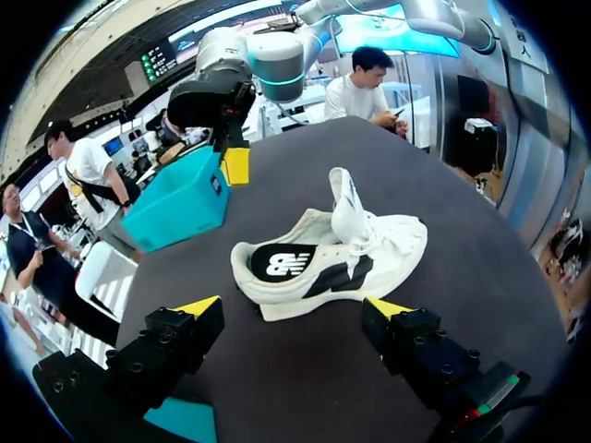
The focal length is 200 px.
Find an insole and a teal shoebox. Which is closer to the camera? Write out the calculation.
Insole: pixel (275, 263), depth ≈ 24.6 cm
Teal shoebox: pixel (183, 203), depth ≈ 41.0 cm
Comparison: 24.6 < 41.0
Answer: insole
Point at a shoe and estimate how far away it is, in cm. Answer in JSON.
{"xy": [345, 254], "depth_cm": 21.5}
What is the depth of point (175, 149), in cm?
178.7
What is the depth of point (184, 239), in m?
0.48
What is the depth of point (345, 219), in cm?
18.1
